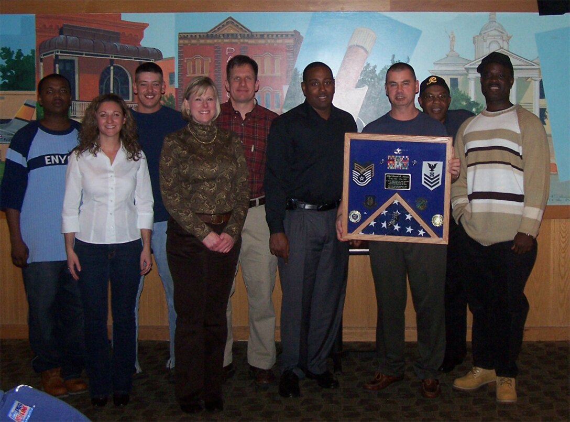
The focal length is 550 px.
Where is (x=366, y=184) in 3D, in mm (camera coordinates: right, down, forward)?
(494, -159, 3311)

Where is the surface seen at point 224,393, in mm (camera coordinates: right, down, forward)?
(-382, 1151, 3445)

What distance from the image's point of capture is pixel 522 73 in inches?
167

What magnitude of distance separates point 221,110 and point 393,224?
130cm

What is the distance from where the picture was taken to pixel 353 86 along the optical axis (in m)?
4.30

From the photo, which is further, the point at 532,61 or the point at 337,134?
the point at 532,61

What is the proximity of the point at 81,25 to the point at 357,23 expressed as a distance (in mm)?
2163

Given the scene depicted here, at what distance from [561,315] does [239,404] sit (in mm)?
2738

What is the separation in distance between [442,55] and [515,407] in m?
2.58

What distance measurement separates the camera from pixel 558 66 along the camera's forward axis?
4.20 meters

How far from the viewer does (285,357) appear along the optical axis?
3.44 metres

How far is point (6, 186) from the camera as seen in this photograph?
3.33m

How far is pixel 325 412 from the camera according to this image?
318 cm

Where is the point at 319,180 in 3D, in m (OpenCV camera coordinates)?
(0.21, -0.19, 3.33)

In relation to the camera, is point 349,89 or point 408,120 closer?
point 408,120

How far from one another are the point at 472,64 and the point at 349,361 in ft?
8.05

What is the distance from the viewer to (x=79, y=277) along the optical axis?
314 cm

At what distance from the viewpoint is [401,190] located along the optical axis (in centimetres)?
330

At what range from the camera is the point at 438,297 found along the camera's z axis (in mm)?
3322

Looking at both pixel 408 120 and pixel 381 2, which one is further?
pixel 381 2

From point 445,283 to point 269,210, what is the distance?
1.38 meters
